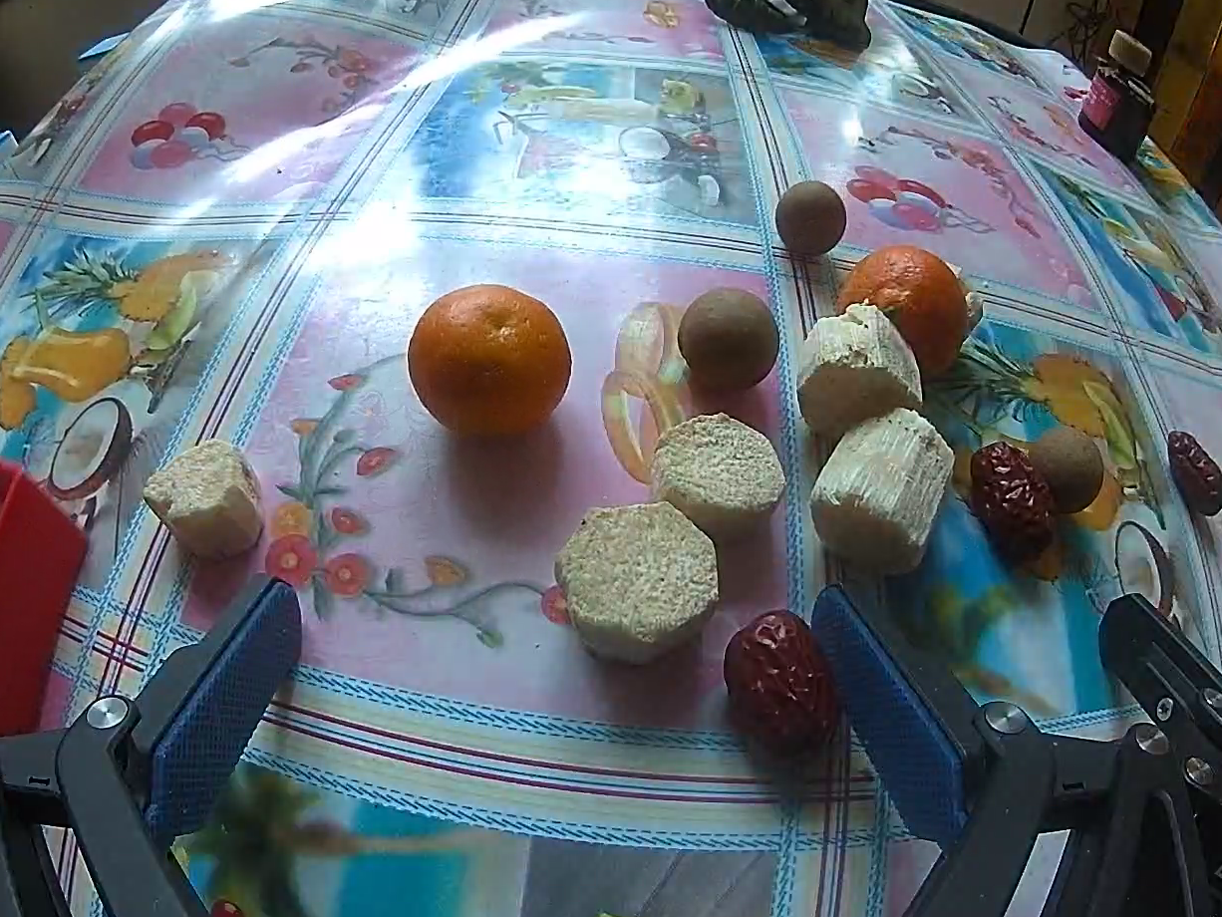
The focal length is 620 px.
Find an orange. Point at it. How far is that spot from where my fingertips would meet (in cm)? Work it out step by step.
Where the fingertips would meet: pixel (555, 581), depth ≈ 13.1 cm
Orange: pixel (490, 359), depth ≈ 11.6 cm
Ahead = object depth − fingertip depth = 11.6 − 13.1 = -1.5 cm
Right of the fingertips ≈ -1.2 cm
Down from the fingertips ≈ -4.7 cm
Straight-line distance = √(ahead² + right² + down²) = √((-1.5)² + (-1.2)² + (-4.7)²) = 5.1 cm
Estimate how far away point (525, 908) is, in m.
0.081
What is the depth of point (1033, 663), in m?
0.101
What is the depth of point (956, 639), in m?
0.107
